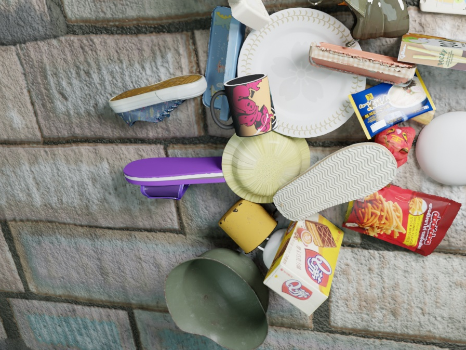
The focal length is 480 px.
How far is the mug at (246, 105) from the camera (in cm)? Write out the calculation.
Opposite edges: (209, 105), (273, 105)
Actual size ≈ 11.9 cm
Size in the image = 273 − 209 = 64 px
Distance = focal length × actual size / size in the image = 480 × 11.9 / 64 = 89.2 cm
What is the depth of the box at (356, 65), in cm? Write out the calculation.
Opposite edges: (309, 50), (413, 76)
Actual size ≈ 18.5 cm
Size in the image = √((413 − 309)² + (76 − 50)²) = 107 px
Distance = focal length × actual size / size in the image = 480 × 18.5 / 107 = 83.0 cm
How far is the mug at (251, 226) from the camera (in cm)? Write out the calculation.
Opposite edges: (230, 207), (263, 241)
Actual size ≈ 10.5 cm
Size in the image = √((263 − 230)² + (241 − 207)²) = 47 px
Distance = focal length × actual size / size in the image = 480 × 10.5 / 47 = 107.2 cm
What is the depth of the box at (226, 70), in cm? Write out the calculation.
Opposite edges: (229, 7), (217, 108)
Actual size ≈ 19.9 cm
Size in the image = √((229 − 217)² + (108 − 7)²) = 102 px
Distance = focal length × actual size / size in the image = 480 × 19.9 / 102 = 93.6 cm
